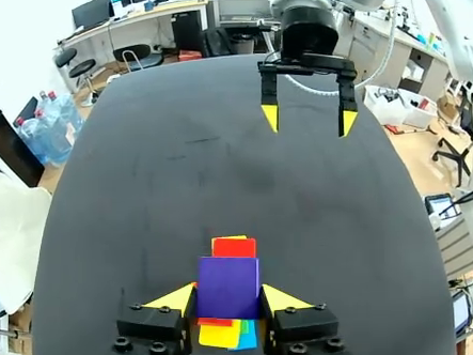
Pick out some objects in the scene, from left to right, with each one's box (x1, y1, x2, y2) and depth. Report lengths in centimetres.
clear plastic water bottle: [35, 104, 74, 165]; 137.2 cm
black office chair: [54, 48, 99, 107]; 148.3 cm
black office chair: [113, 44, 163, 72]; 130.3 cm
yellow block: [199, 320, 241, 349]; 15.1 cm
red block: [212, 238, 256, 258]; 15.9 cm
yellow block: [262, 284, 314, 313]; 9.0 cm
yellow block: [262, 105, 279, 133]; 26.5 cm
yellow block: [342, 110, 358, 137]; 24.3 cm

